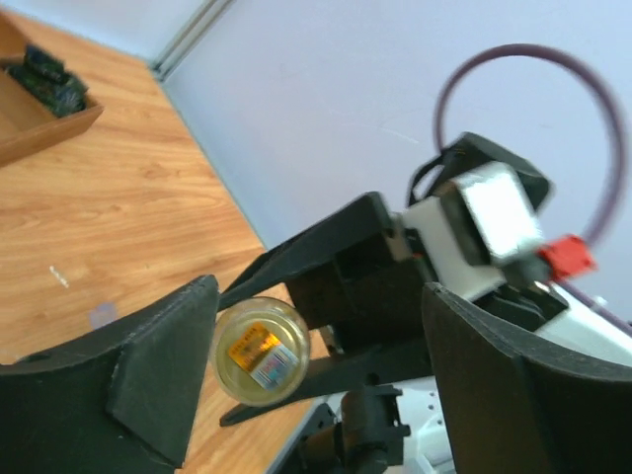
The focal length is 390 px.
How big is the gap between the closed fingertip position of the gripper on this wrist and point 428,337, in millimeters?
46

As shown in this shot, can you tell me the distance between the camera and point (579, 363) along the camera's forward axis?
0.240ft

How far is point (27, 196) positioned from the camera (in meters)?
0.401

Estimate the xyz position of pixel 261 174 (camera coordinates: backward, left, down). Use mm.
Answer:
(-811, 128, -139)

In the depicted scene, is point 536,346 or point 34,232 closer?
point 536,346

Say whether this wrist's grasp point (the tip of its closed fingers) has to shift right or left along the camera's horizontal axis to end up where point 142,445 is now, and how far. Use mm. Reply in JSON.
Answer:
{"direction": "left", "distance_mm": 41}

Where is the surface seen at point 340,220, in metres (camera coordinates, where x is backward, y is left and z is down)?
(-0.201, -0.009, -0.010)

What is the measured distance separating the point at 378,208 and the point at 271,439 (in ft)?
1.292

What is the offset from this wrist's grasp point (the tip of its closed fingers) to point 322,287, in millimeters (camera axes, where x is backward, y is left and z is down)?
(-91, -1, 11)

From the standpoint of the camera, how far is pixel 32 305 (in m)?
0.344

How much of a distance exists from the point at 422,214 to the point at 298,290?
0.314 feet

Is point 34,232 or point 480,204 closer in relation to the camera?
point 480,204

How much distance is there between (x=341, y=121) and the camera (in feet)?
2.415

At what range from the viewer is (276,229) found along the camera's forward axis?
81.7cm

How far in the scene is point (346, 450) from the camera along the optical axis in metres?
0.422

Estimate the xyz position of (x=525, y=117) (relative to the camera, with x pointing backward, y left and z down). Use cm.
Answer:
(-62.4, -33.2, -20.2)

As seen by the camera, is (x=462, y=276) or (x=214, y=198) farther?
(x=214, y=198)

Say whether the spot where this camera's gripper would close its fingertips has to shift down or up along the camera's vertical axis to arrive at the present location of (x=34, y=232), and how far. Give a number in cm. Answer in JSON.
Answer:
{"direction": "up", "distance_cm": 2.7}

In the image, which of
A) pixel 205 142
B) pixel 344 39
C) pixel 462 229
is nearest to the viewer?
pixel 462 229

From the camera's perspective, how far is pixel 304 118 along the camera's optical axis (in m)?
0.761

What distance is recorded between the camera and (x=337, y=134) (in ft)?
2.438

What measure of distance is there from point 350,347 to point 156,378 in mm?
164

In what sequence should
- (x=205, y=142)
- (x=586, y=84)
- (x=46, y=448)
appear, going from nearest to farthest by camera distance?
(x=46, y=448), (x=586, y=84), (x=205, y=142)

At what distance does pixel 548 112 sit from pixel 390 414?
525 mm

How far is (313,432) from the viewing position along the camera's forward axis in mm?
524

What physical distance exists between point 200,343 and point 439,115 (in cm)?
64.3

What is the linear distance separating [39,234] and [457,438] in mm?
432
